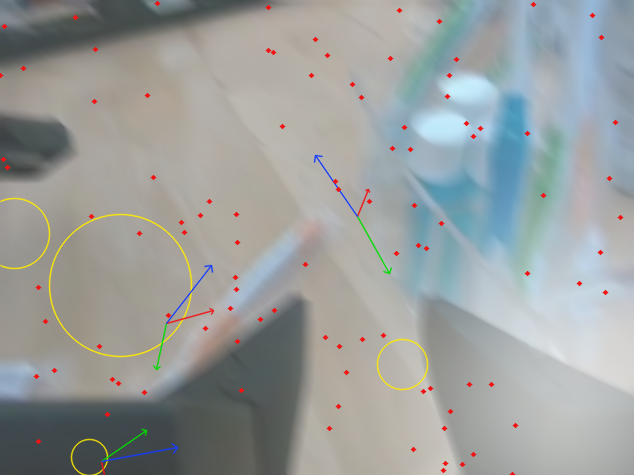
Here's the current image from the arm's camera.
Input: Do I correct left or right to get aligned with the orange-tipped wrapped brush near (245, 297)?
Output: left
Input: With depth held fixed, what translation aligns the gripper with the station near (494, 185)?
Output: right by 1.9 inches / up by 0.9 inches
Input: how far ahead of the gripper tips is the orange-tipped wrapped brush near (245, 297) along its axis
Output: 4.0 inches
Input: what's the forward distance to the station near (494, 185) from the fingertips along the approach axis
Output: 1.9 inches
